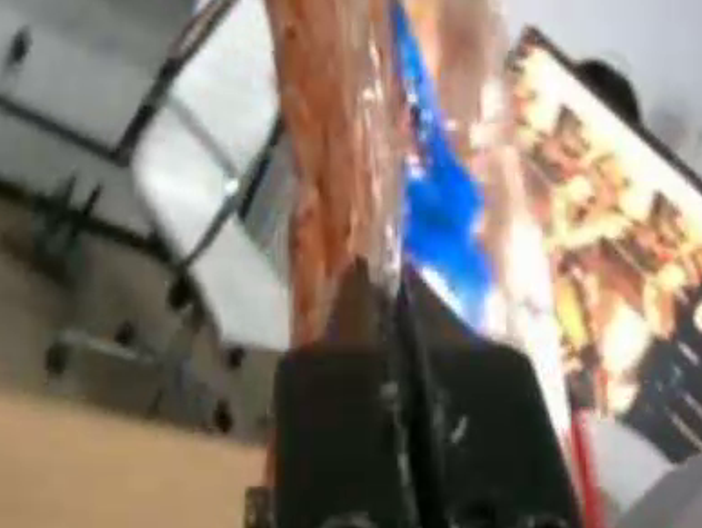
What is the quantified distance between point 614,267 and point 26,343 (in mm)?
1681

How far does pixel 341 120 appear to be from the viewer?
0.501ft

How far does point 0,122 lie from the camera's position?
291.5cm

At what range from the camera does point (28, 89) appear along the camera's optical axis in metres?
3.01

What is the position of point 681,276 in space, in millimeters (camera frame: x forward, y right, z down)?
(1516, 555, 17)

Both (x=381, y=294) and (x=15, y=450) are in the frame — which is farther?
(x=15, y=450)

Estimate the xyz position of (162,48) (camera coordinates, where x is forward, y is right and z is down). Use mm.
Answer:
(3240, -695, -592)

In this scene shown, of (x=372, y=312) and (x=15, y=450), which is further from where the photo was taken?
(x=15, y=450)

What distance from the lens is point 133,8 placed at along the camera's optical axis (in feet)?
10.22

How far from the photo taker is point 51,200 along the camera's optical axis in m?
3.08

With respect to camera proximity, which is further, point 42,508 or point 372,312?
point 42,508

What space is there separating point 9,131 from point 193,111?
0.82 meters

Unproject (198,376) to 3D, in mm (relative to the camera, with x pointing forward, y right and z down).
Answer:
(2945, -516, 284)

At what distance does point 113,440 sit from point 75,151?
2.52 metres

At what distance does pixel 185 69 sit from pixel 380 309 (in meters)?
2.38

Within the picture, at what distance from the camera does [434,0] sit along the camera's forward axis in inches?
6.88

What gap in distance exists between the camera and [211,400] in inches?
114.04

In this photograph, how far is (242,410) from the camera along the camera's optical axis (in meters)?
2.96

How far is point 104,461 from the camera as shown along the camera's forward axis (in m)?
0.74

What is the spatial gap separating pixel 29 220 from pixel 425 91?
3112 millimetres

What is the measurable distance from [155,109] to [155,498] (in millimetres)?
1787
